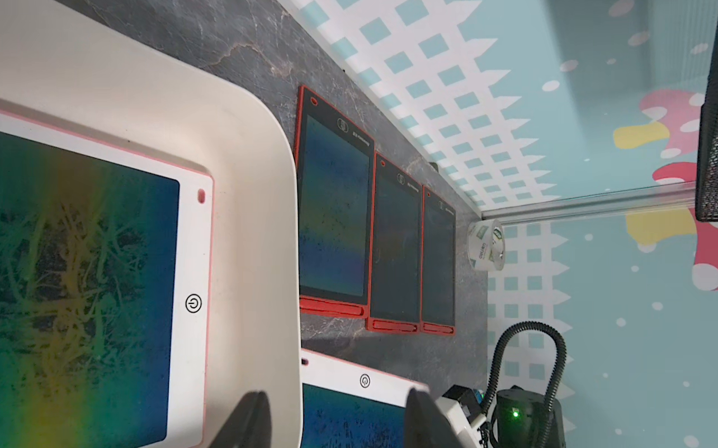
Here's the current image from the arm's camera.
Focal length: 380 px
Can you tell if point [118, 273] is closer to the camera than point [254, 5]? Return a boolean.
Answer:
True
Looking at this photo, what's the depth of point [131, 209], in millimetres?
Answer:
236 mm
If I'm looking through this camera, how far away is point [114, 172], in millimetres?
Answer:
230 mm
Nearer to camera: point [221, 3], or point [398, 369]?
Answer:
Point [221, 3]
